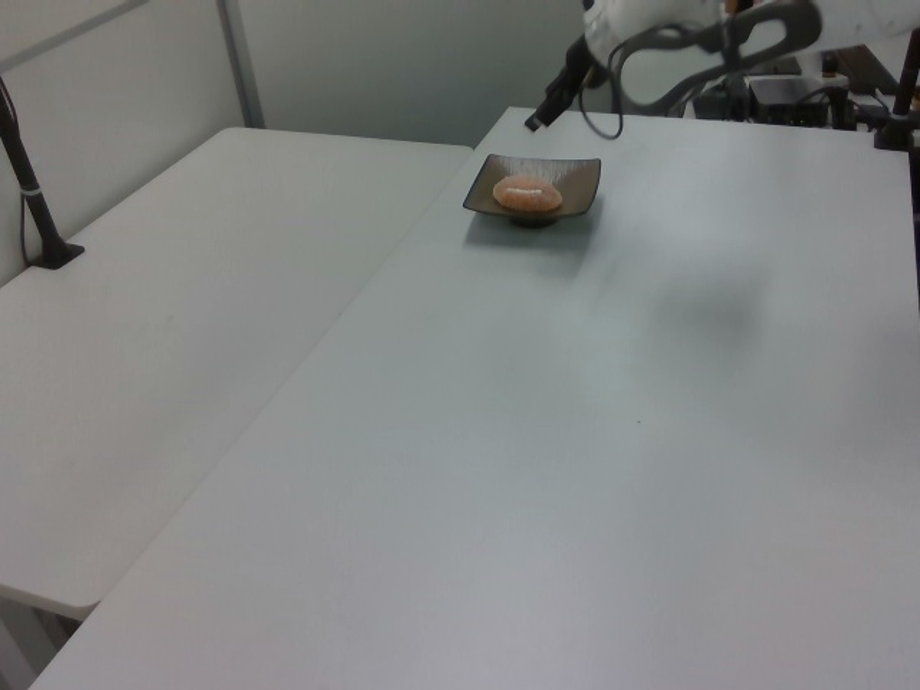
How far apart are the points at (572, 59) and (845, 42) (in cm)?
39.4
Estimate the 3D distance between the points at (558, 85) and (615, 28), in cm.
14.5
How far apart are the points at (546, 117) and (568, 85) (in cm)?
5.5
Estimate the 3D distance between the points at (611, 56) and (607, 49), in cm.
1.2
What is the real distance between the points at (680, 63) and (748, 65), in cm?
8.1
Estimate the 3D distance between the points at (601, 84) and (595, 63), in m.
0.032
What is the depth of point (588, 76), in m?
1.270
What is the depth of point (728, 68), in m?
1.044
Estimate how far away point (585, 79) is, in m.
1.276
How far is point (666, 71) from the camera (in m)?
1.082
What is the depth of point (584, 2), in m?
1.249
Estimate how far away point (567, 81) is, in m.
1.294
